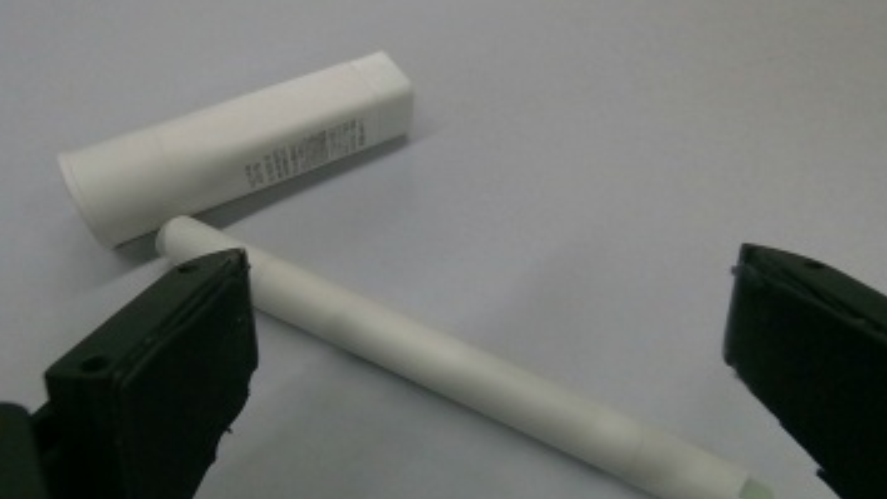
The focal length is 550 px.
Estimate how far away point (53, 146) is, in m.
0.156
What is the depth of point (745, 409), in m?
0.129
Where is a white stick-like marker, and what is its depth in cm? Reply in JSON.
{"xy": [642, 455], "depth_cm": 11.1}
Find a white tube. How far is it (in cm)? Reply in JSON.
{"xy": [169, 169], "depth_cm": 12.9}
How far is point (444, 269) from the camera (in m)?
0.144
